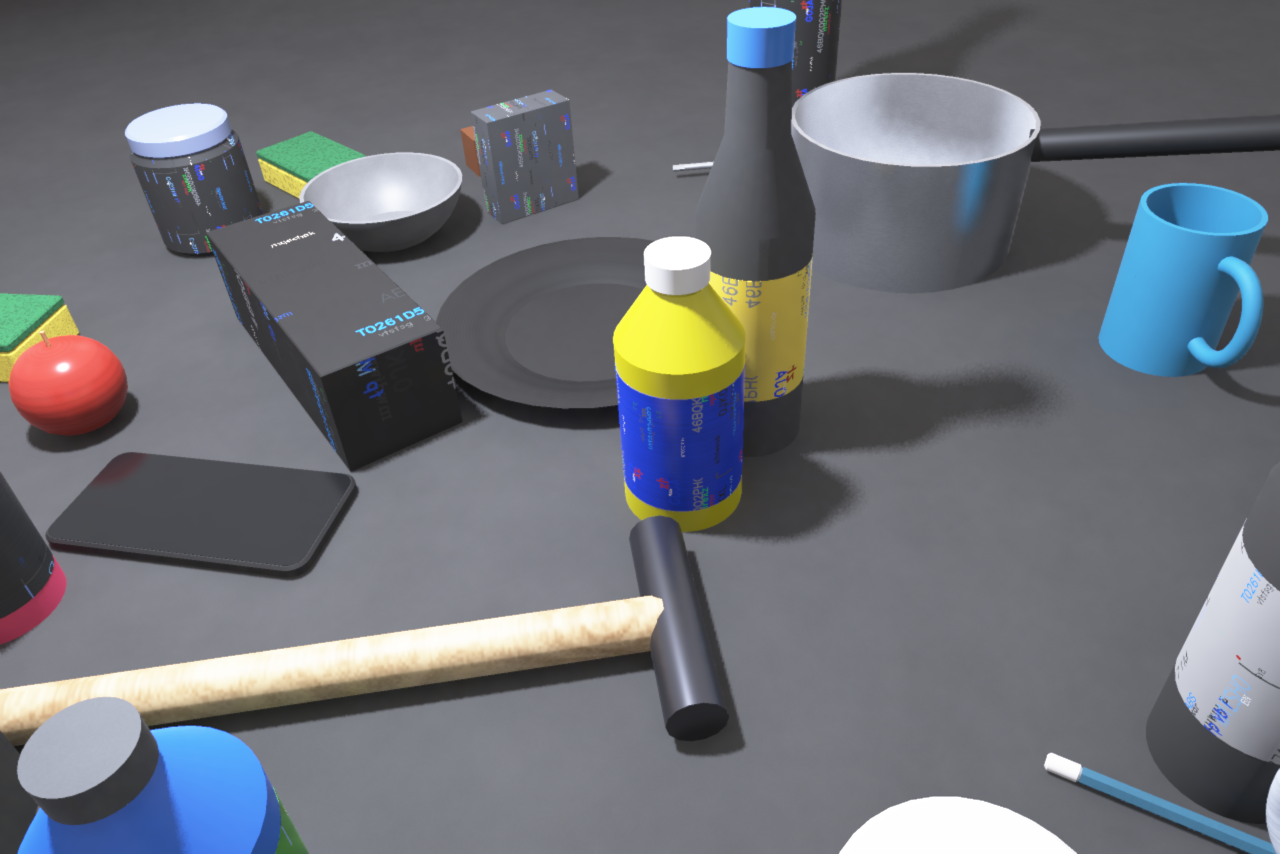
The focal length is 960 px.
the bowl at (387, 198) vs the bottle at (681, 391) farther: The bowl.
point (787, 45) vs the jar at (191, 174) farther: The jar at (191, 174).
point (406, 595) vs the pot at (956, 203) farther: The pot at (956, 203).
point (1174, 280) vs point (1145, 633) farther: Point (1174, 280).
point (659, 318) vs point (922, 152) farther: Point (922, 152).
point (958, 69) range from camera: 39.5 in.
